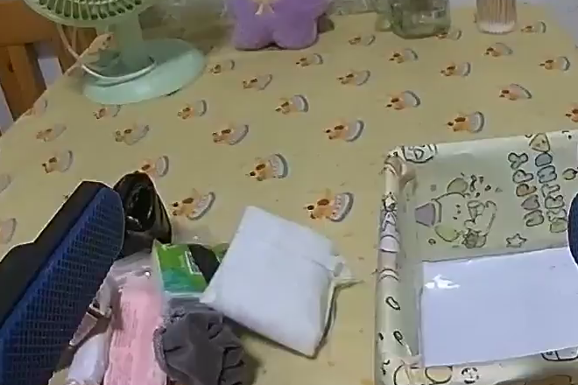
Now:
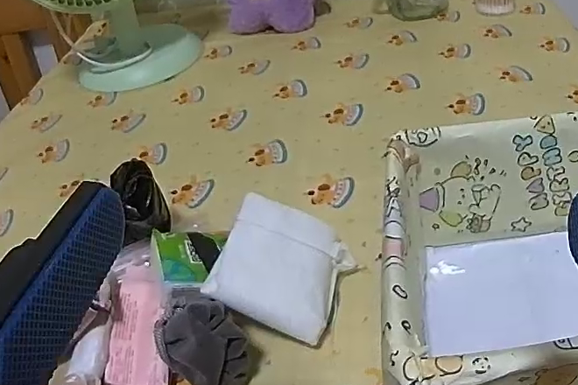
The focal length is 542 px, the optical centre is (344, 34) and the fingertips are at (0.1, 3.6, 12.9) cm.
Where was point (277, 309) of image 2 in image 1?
[274, 320]
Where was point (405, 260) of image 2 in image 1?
[400, 273]
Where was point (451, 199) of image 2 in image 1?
[447, 215]
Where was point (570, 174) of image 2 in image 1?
[565, 191]
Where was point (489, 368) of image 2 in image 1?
[478, 378]
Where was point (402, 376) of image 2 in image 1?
out of view
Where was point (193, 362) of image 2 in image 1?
[191, 370]
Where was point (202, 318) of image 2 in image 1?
[201, 327]
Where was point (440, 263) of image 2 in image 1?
[435, 278]
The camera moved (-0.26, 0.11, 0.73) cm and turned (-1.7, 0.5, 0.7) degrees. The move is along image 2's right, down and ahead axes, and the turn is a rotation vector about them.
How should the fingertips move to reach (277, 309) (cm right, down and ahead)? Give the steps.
Same point in image 1: (274, 320)
Lens distortion: too large to triangulate
Depth by eye ≈ 27.3 cm
Right of the camera ≈ -3.7 cm
Down from the camera ≈ 15.3 cm
Offset = (right, down, depth) − fingertips = (-3.7, 15.3, 27.3) − (0.1, 3.6, 12.9) = (-3.8, 11.7, 14.4) cm
Would the fingertips close on that exact spot? no
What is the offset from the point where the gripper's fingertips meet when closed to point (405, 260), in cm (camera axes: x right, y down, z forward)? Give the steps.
Same point in image 1: (400, 273)
Lens distortion: too large to triangulate
Depth by eye ≈ 22.2 cm
Right of the camera ≈ 2.7 cm
Down from the camera ≈ 9.9 cm
Offset = (right, down, depth) − fingertips = (2.7, 9.9, 22.2) − (0.1, 3.6, 12.9) = (2.6, 6.3, 9.3) cm
Would the fingertips close on that exact spot? no
